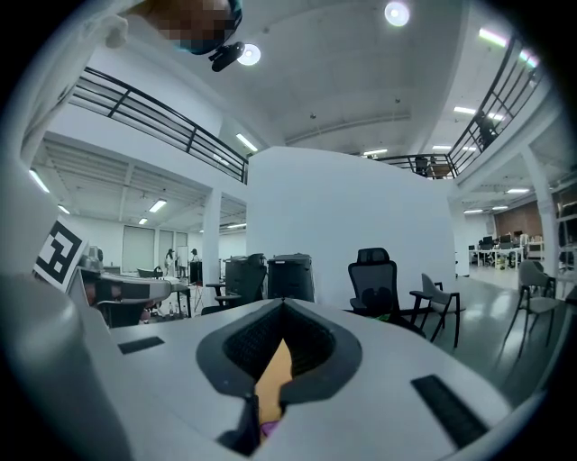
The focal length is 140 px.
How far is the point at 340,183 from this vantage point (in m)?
2.179

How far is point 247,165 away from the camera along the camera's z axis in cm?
335.2

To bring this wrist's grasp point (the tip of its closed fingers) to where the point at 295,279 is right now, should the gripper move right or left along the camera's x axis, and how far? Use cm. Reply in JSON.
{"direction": "right", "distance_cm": 13.4}

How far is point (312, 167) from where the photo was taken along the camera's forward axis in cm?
243.6

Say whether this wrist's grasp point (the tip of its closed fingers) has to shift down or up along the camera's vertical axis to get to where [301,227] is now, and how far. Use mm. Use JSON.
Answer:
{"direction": "up", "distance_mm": 161}

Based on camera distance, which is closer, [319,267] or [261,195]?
[319,267]

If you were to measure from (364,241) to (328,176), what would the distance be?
1.283 metres

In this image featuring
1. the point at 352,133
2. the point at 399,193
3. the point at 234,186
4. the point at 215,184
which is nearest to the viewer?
the point at 399,193

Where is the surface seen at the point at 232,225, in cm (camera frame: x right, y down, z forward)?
(-201.8, -30.5, 500.7)

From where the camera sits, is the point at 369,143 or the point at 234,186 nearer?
the point at 234,186

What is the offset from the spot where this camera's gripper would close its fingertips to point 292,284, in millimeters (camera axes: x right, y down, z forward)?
(101, 572, 1511)

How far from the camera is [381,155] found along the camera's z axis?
200.45 inches

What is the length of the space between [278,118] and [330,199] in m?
4.370

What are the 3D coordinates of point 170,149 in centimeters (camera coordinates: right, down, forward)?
(-185.1, -137.6, 160.6)

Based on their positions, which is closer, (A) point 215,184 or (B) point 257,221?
(A) point 215,184

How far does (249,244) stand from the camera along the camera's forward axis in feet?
9.298

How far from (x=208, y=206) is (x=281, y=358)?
2503mm

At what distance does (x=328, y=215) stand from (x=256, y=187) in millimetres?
1734

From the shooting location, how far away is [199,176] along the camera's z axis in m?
2.071

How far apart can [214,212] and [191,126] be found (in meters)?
1.962

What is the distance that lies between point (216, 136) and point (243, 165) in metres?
1.001

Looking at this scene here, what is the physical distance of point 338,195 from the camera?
2.169 m

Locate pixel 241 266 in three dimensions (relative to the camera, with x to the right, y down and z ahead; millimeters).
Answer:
(-632, 472, 1889)

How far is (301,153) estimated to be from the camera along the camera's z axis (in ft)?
8.449

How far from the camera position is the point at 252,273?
152.1 cm

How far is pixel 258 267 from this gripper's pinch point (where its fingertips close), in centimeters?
146.4

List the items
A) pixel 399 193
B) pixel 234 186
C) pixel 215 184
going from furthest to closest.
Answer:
pixel 234 186
pixel 215 184
pixel 399 193
